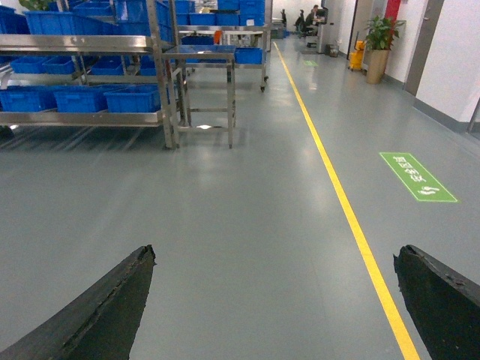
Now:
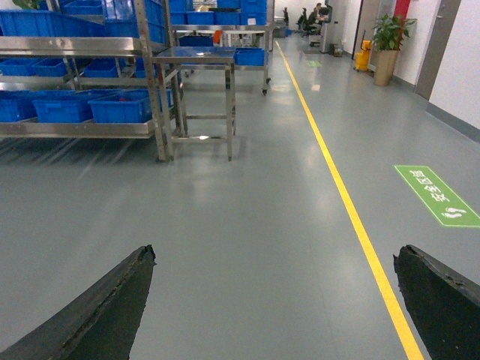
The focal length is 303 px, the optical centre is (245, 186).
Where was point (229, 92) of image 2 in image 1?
[230, 86]
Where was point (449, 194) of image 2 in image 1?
[426, 176]
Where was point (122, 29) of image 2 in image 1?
[134, 29]
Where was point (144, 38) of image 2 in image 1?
[155, 37]
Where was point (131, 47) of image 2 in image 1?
[144, 44]
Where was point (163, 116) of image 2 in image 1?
[171, 107]
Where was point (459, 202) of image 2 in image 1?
[434, 182]
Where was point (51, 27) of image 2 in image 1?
[73, 26]
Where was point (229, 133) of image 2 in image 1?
[229, 123]
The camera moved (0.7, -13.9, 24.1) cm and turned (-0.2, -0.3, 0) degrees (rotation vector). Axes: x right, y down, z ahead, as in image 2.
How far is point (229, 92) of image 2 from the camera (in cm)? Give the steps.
In image 1: (230, 86)
Lens distortion: small
Without the rotation = (230, 86) rotated by (0.2, 0.3, 0) degrees = (232, 85)
Disparity in y = 85 - 92 = -7 px, too small to triangulate
Estimated depth: about 215.9 cm
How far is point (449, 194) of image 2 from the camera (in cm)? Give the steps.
In image 1: (426, 176)
Lens distortion: small
Without the rotation = (426, 176) rotated by (0.2, 0.3, 0) degrees = (428, 175)
Disparity in x = 428 - 449 = -21 px
Pixels from centre = 428 - 245 = 183 px
Depth = (focal length * move right - pixels from centre * move ahead) / disparity = (303 * 0.7 - 183 * 24.1) / (-21) = (212.1 - 4410.3) / (-21) = -4198.2 / (-21) = 199.9 cm
